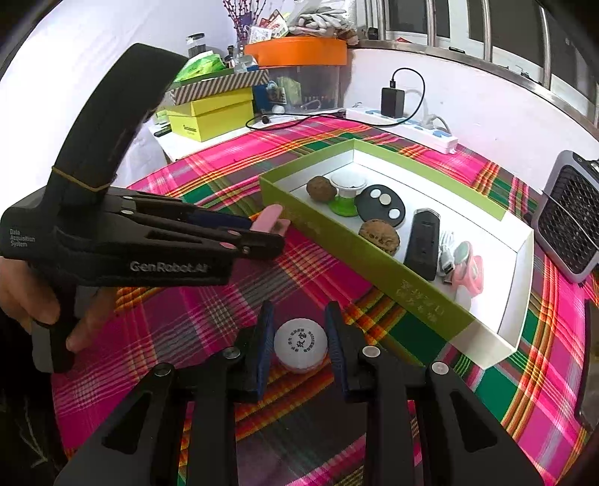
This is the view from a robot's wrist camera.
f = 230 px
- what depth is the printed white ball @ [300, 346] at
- Approx. 10.4 centimeters
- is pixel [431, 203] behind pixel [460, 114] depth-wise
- No
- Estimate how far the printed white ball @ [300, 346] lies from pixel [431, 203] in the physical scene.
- Approx. 20.7 centimeters
